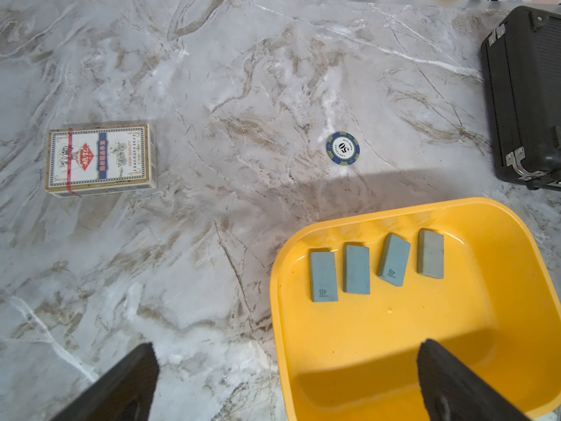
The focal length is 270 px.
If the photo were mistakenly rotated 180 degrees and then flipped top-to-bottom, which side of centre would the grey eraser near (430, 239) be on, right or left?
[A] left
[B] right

A

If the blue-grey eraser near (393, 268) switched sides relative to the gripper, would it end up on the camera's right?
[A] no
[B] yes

A

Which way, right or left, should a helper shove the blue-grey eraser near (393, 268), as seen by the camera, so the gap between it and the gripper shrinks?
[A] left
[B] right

A

